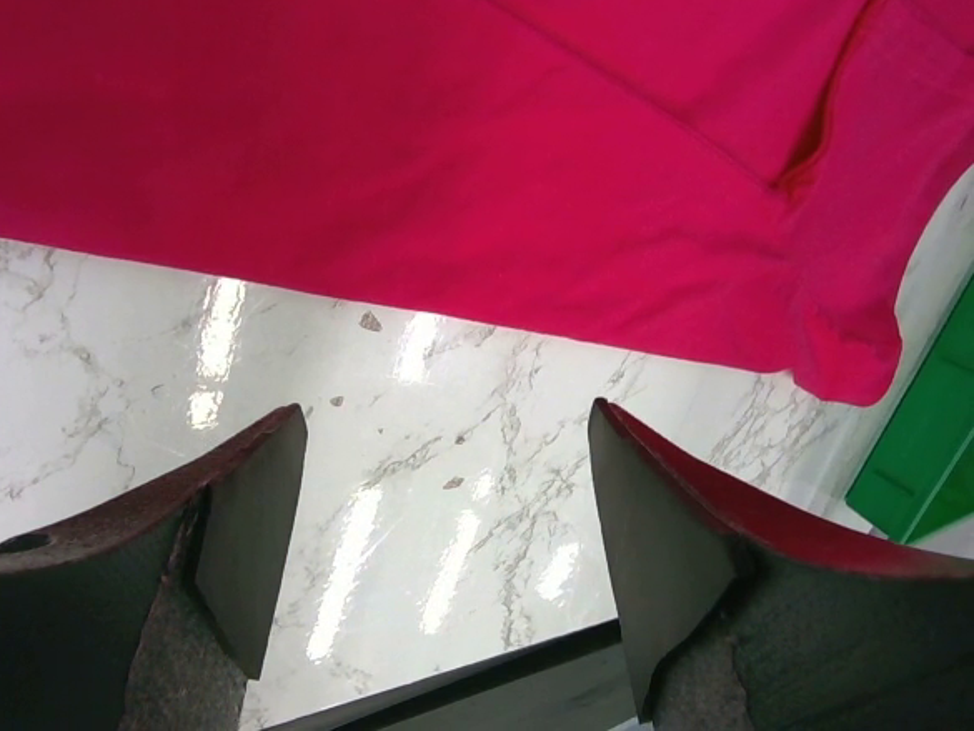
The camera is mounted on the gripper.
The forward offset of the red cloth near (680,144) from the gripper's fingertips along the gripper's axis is 16.1 centimetres.
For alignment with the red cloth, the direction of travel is right.
